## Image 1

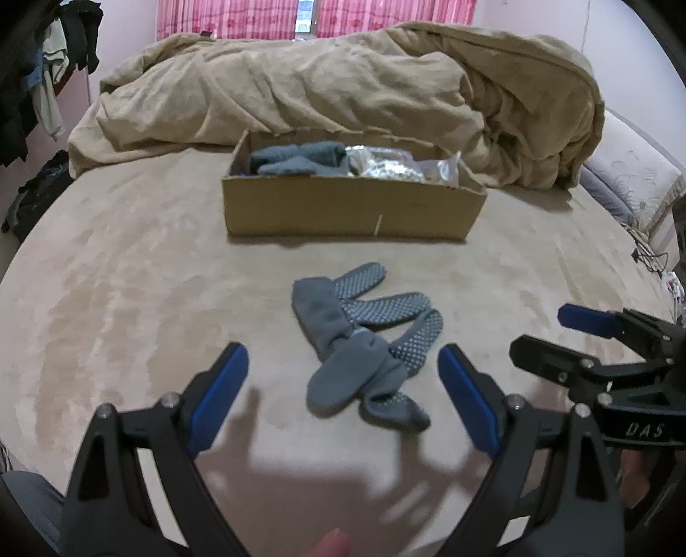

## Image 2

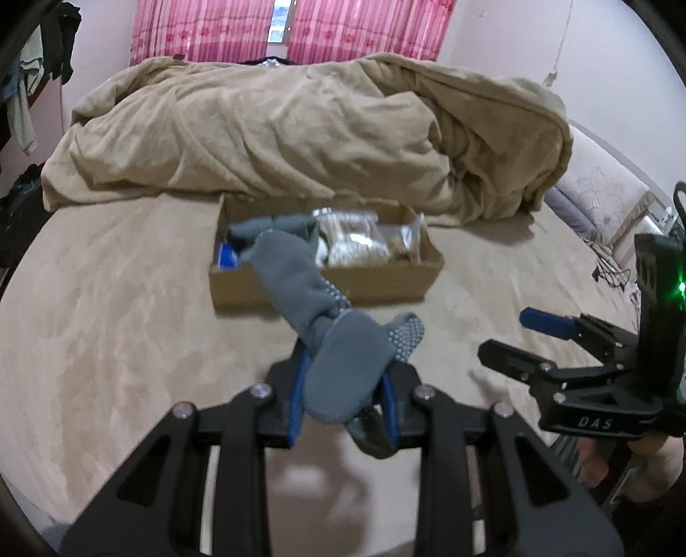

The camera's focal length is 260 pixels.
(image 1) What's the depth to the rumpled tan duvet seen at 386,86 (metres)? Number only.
0.322

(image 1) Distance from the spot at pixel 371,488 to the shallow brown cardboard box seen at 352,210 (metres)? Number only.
0.215

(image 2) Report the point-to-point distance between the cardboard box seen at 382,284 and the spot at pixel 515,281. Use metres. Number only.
0.318

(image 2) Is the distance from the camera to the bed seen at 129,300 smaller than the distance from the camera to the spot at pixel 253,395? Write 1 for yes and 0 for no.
0

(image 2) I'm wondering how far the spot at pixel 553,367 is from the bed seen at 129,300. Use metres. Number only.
0.383

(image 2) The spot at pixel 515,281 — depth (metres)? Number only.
0.422

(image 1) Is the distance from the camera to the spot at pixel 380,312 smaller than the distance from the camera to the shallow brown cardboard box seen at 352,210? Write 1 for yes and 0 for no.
1

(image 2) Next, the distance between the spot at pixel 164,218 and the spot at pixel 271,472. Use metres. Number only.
0.372

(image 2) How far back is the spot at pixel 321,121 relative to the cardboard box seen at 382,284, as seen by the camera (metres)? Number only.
0.076

